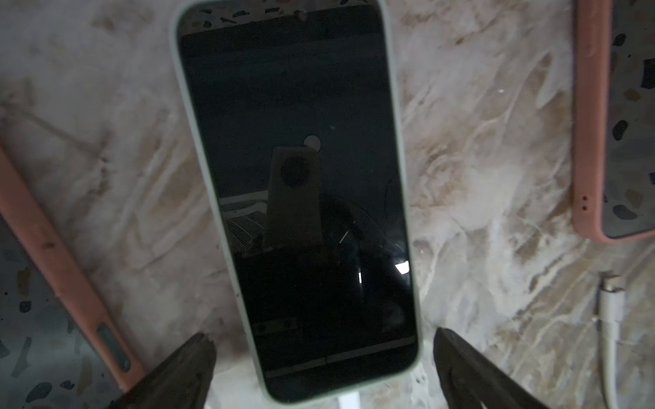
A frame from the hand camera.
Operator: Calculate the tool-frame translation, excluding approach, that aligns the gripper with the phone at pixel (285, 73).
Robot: 0.013 m to the left and 0.092 m up
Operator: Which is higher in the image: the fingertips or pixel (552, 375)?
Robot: the fingertips
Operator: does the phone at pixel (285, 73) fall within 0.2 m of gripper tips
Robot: yes
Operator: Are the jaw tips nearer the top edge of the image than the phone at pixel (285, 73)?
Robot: no
